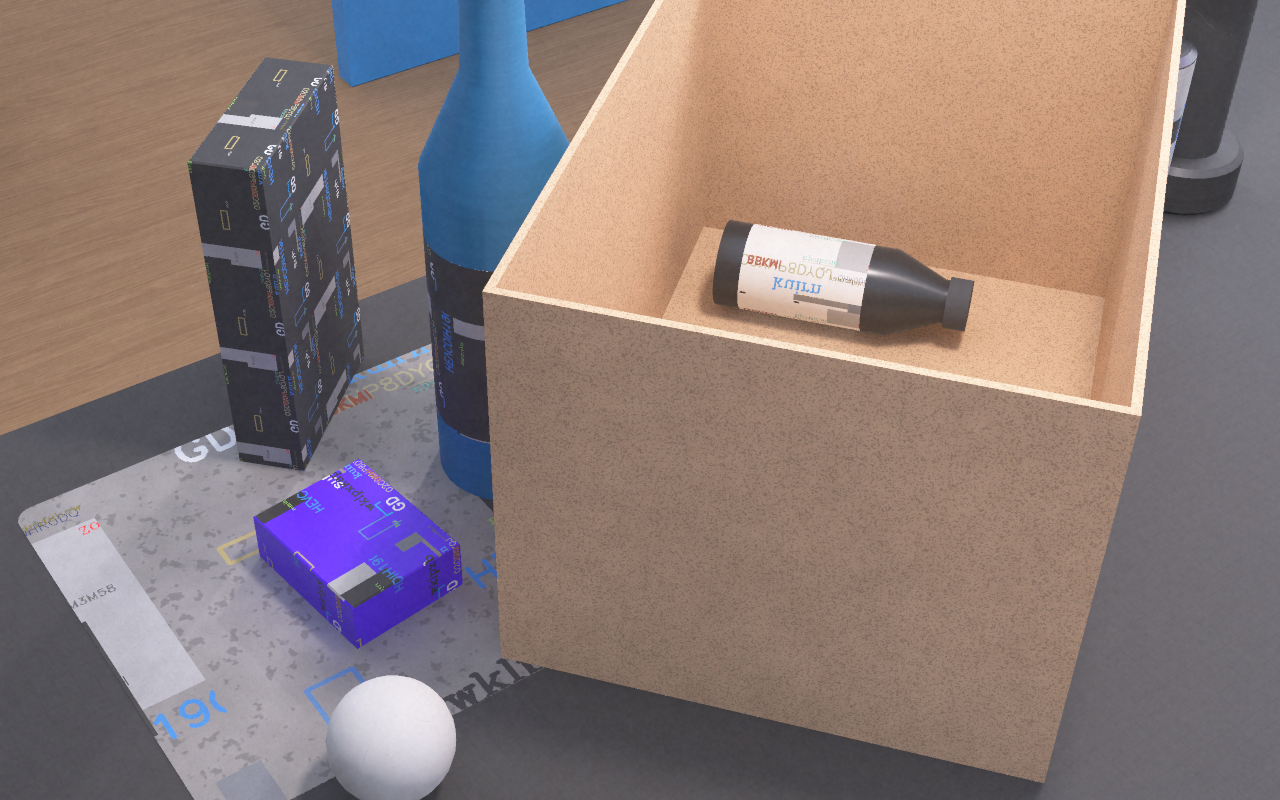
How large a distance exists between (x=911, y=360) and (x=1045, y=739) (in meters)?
0.300

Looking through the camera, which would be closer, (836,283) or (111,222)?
(836,283)

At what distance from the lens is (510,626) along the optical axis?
83.7 centimetres

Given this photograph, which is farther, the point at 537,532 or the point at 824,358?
the point at 537,532

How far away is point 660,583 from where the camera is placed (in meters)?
0.790

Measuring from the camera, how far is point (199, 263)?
7.101 ft

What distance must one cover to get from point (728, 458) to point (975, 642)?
136 millimetres

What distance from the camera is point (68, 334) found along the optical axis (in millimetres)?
2054

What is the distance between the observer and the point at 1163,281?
109.7 centimetres

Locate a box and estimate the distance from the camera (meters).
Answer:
(280, 259), 0.869 meters

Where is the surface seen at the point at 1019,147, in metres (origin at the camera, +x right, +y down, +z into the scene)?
(0.221, -0.147, 1.029)

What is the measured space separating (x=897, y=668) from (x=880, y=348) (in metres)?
0.296

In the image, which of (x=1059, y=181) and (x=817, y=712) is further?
(x=1059, y=181)

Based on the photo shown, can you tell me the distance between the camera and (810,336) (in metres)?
1.043

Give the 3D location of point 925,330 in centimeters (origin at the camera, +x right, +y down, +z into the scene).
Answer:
(16.9, -4.1, 104.9)

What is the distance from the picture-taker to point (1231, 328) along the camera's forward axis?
106.1 centimetres

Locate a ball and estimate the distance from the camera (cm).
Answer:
(391, 739), 75.1 cm

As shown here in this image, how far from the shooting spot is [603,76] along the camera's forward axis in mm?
2522

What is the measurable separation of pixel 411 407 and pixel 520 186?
8.57 inches
